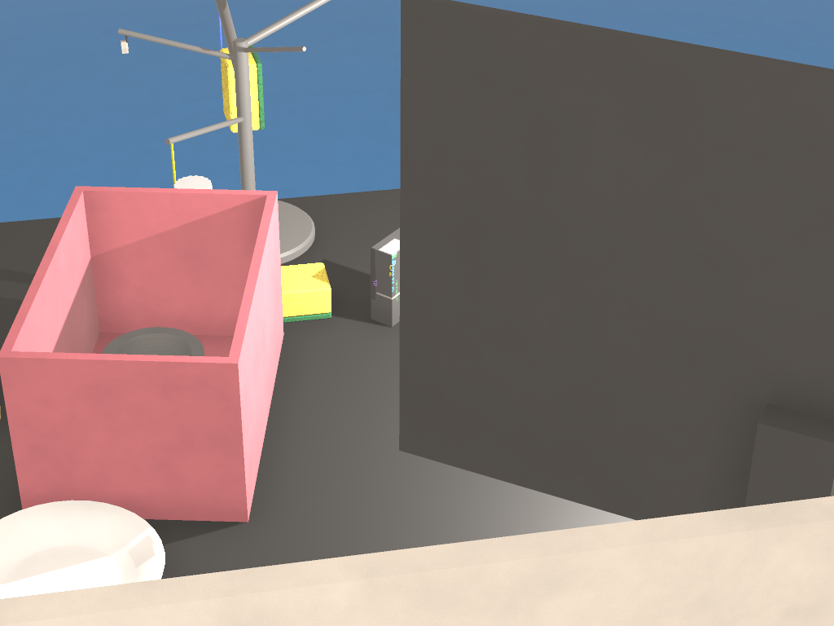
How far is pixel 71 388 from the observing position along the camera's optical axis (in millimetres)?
1319

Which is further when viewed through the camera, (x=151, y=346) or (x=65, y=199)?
(x=65, y=199)

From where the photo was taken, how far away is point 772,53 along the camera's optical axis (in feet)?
13.959

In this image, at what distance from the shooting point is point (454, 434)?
47.63 inches

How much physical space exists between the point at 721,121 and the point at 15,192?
2.798m

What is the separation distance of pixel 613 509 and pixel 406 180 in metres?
0.294

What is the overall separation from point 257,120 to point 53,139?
2.043 meters

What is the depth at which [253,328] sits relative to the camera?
139.5cm

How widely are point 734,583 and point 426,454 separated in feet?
1.241

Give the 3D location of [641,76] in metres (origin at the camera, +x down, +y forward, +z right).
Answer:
(-0.149, 0.993, 0.142)

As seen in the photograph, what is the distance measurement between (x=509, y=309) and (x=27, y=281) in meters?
0.778

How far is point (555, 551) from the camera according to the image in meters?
0.864

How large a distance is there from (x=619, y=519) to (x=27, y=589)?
514 millimetres

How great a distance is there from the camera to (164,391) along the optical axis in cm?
131.8

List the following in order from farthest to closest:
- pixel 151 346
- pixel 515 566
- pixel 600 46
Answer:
pixel 151 346 → pixel 600 46 → pixel 515 566

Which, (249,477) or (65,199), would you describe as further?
(65,199)

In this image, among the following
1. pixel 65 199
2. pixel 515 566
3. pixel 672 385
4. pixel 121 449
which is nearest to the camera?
pixel 515 566

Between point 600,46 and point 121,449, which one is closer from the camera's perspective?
point 600,46

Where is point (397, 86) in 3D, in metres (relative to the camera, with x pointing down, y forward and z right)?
(-0.582, 4.052, -0.051)

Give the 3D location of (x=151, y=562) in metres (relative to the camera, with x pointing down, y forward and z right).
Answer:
(0.209, 1.319, -0.222)

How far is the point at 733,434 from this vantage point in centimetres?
109.9

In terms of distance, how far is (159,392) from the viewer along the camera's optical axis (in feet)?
4.326

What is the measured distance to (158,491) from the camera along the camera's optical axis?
54.19 inches
